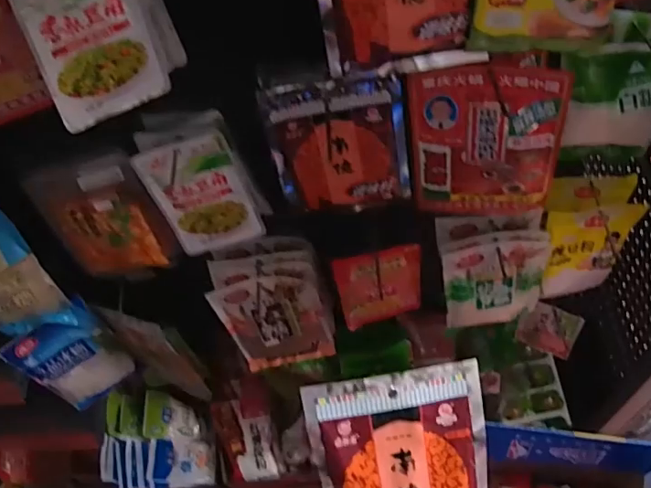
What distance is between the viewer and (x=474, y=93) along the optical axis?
51.2 centimetres

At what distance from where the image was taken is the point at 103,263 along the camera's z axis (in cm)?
66.0

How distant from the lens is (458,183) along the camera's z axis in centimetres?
61.0

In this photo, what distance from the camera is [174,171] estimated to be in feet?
1.724

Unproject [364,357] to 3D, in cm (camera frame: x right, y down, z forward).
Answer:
(6.5, 19.4, 95.5)

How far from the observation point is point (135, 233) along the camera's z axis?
24.46 inches

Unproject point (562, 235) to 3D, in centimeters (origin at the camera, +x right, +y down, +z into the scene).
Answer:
(31.9, -1.6, 71.8)

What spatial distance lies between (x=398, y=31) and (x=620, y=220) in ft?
1.513

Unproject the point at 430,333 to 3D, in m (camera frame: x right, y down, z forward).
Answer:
(0.232, 0.198, 1.225)

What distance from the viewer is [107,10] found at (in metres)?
0.399

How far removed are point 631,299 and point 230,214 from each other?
71.5 cm

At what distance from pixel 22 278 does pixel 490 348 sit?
915mm

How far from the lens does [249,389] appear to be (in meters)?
1.210

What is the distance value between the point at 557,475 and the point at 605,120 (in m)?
0.533

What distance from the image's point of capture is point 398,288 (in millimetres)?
772

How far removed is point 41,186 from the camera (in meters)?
0.574
